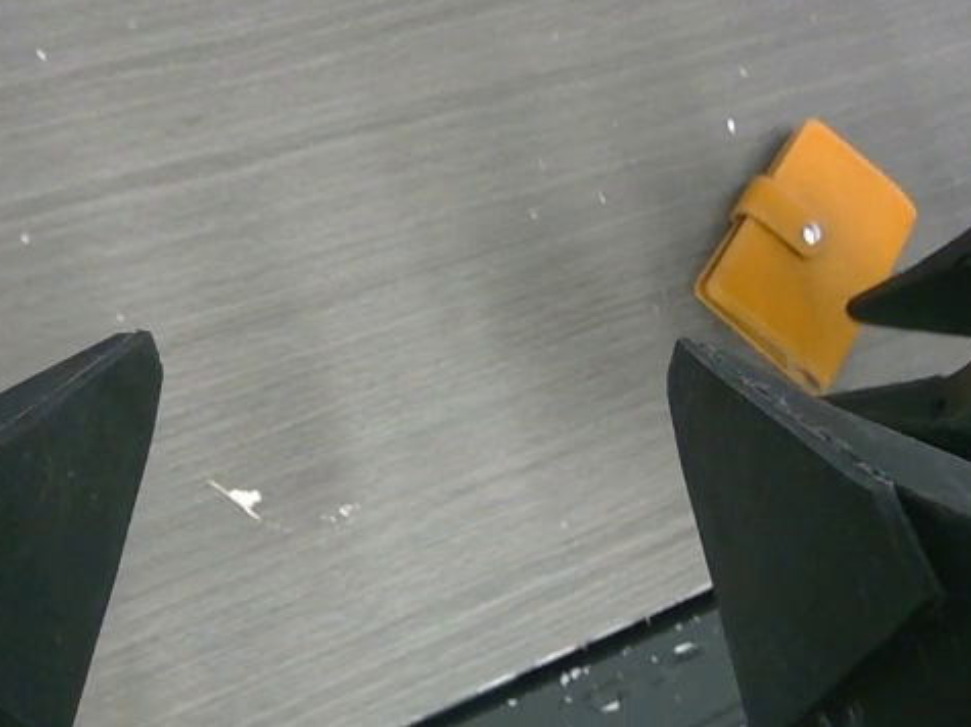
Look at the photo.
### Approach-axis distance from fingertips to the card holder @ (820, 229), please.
177 millimeters

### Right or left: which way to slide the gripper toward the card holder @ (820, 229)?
Right

